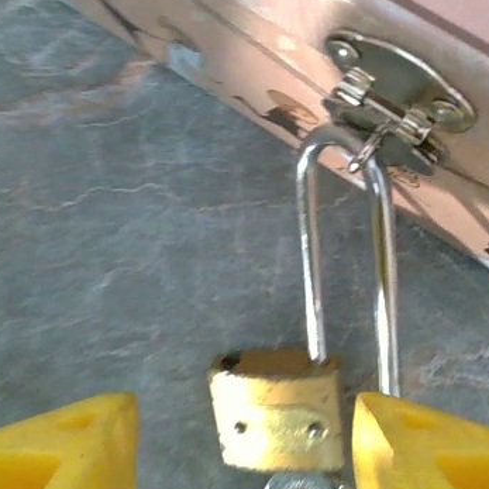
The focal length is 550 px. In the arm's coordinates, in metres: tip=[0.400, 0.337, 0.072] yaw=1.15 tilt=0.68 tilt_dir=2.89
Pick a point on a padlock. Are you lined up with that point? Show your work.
Padlock: pixel (275, 399)
Where the gripper would land, going straight down: (264, 399)
Offset right in the picture: about 0.003 m
Offset up in the picture: about 0.000 m
Picture right, in the arm's axes = (cos(yaw), sin(yaw)) = (cos(1.15), sin(1.15)) = (0.408, 0.913)
Picture up, in the arm's axes = (-sin(yaw), cos(yaw)) = (-0.913, 0.408)
Move = offset right * picture right + offset up * picture up = 0.003 * (0.408, 0.913) + 0.000 * (-0.913, 0.408) = (0.001, 0.003) m
Target = tip + move = (0.400, 0.337) + (0.001, 0.003) = (0.401, 0.340) m
Length of the move = sqrt(0.001^2 + 0.003^2) = 0.003 m
Lined up (within 0.02 m)? 0.003 < 0.02, so yes
